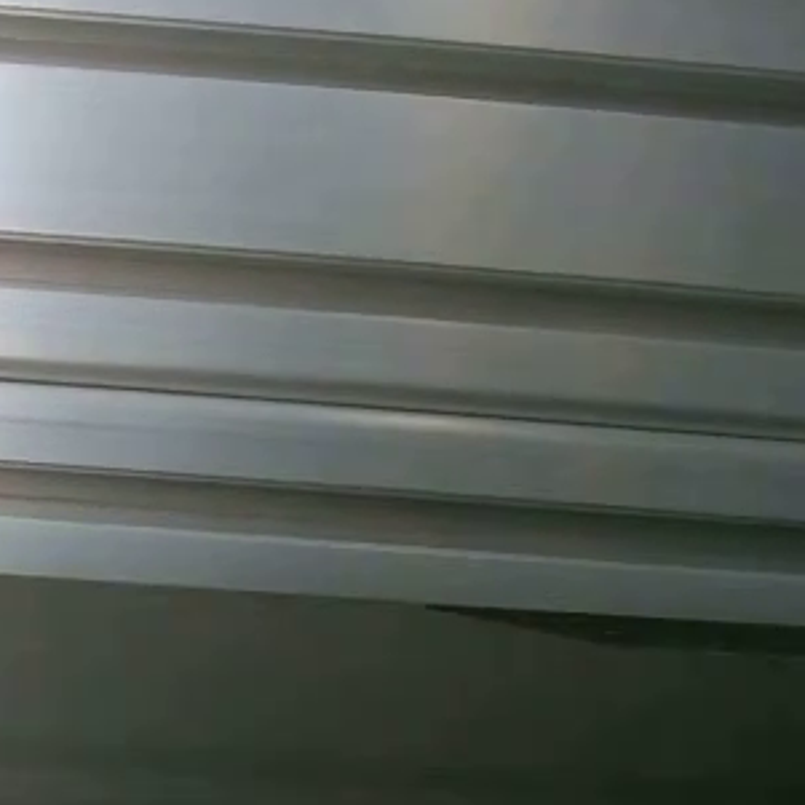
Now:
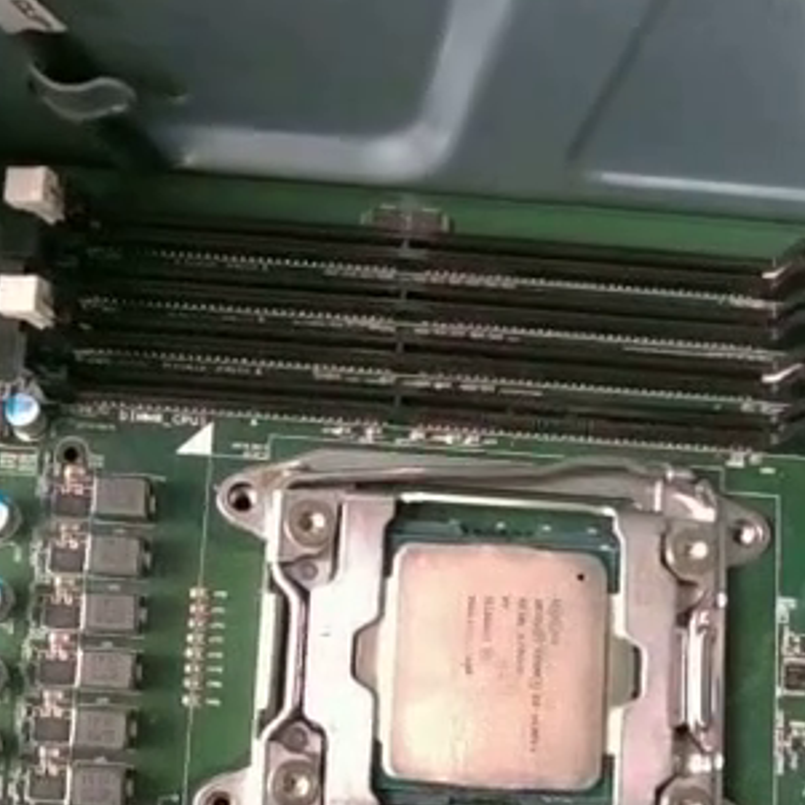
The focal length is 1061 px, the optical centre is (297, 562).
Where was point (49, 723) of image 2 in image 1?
out of view
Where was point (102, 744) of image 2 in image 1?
out of view
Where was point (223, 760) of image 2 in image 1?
out of view
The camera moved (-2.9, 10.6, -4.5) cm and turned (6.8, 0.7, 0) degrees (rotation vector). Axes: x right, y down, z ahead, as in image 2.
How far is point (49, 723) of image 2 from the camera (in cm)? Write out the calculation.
Match in image 1: out of view, so can't triangulate
Depth by eye ≈ 18.9 cm
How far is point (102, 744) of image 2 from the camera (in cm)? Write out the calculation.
Match in image 1: out of view, so can't triangulate
Depth by eye ≈ 18.3 cm
